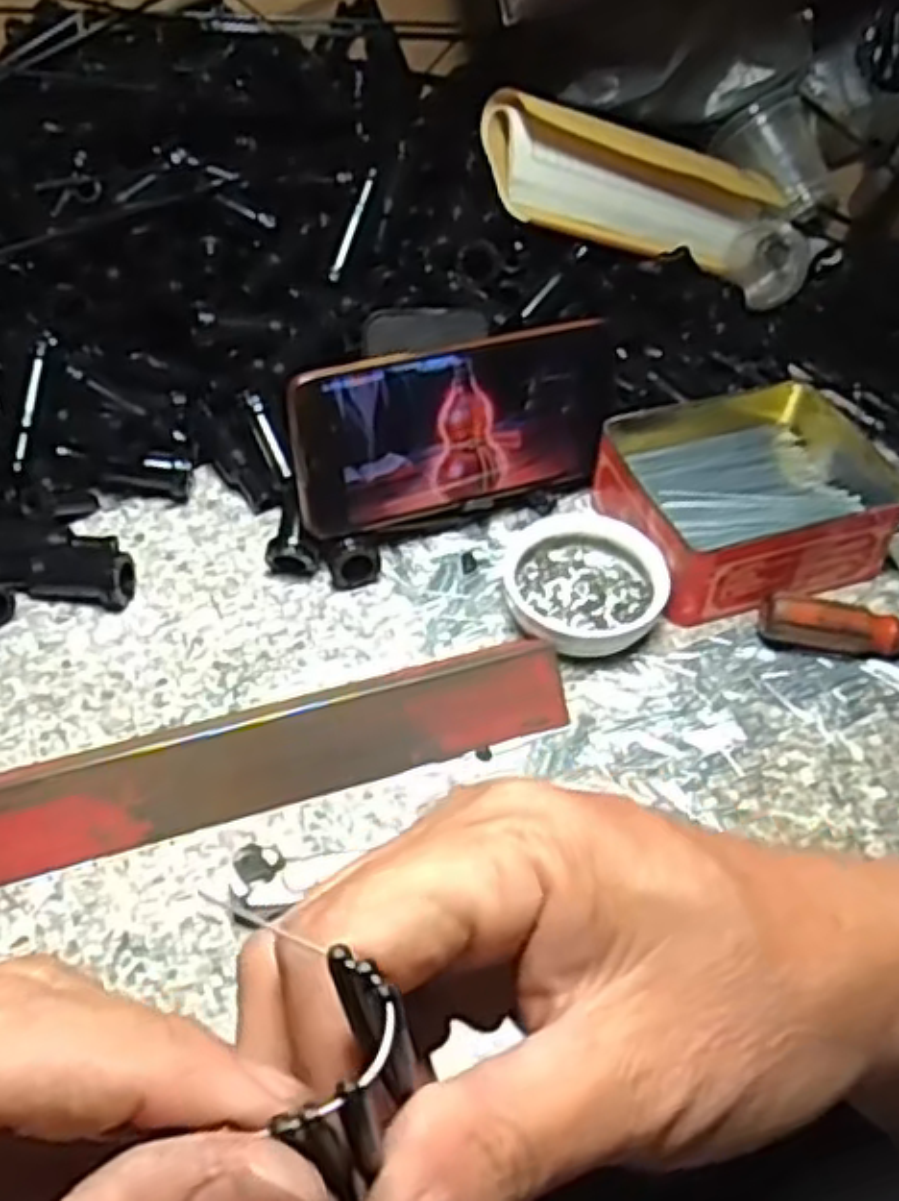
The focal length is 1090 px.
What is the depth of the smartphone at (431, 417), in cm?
51.5
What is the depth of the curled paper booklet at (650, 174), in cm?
66.1
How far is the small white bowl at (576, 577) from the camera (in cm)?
49.5
